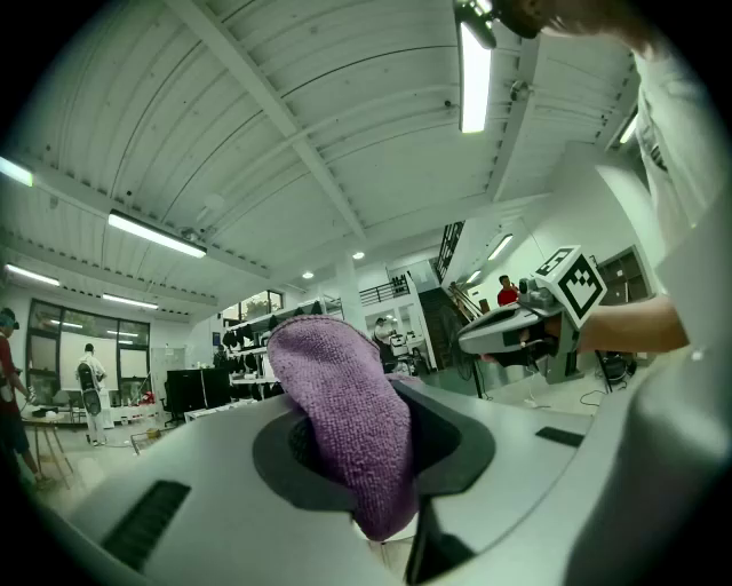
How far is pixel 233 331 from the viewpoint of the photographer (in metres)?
2.263

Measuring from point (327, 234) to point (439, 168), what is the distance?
1.740m

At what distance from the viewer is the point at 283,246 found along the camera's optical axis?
2.471 m

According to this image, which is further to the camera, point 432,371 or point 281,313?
point 432,371

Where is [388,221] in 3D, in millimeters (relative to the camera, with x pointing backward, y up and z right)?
(-2457, 1113, 284)

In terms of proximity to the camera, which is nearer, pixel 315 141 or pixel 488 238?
pixel 315 141

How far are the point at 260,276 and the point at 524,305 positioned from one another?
3.329 metres

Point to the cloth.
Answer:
(343, 418)

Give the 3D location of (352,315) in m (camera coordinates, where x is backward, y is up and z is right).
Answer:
(-2.340, -0.267, -0.224)

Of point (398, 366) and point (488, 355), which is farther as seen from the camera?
point (398, 366)

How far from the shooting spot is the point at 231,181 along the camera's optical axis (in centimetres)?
123.6

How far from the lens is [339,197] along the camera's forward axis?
1.659m

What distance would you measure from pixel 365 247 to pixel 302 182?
1.316 metres

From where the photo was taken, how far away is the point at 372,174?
164.9cm

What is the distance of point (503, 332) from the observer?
0.157 meters

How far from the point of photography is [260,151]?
1091mm

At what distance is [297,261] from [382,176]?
191.5cm

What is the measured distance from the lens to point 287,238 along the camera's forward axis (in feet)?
7.643
